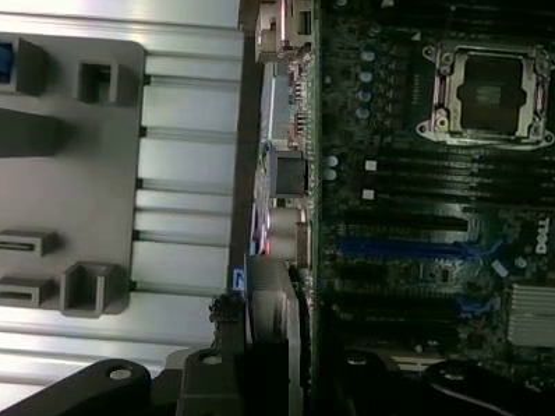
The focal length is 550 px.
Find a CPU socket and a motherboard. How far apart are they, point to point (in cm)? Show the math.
CPU socket: at (492, 87), depth ≈ 39.6 cm
Motherboard: at (487, 119), depth ≈ 39.7 cm
Gap across the image ≈ 2.4 cm
Depth gap = 39.7 - 39.6 = 0.1 cm
Straight-line distance = √(gap across the image² + depth gap²) = √(2.4² + 0.1²) = 2.4 cm
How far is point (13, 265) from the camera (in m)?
0.415
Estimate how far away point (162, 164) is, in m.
0.420
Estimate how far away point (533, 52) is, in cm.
39.6
